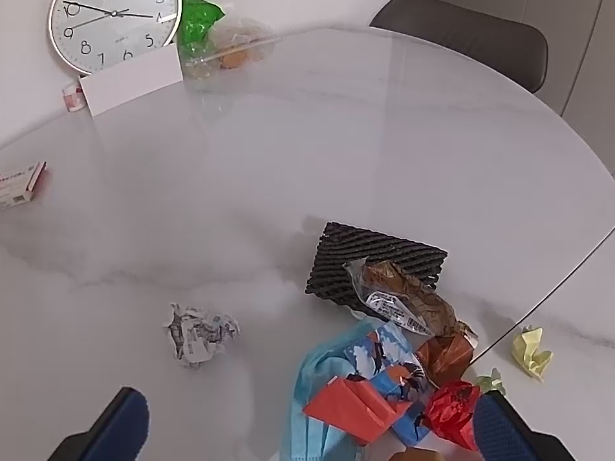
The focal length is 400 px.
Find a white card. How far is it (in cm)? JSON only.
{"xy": [132, 84], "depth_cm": 61.3}
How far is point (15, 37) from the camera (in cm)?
44.9
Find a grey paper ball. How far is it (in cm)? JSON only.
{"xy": [200, 333], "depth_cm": 33.1}
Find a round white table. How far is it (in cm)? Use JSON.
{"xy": [381, 139], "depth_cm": 54.8}
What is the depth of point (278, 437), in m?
0.321
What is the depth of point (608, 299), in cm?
39.1
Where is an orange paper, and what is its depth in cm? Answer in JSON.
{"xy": [349, 407], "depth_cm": 27.8}
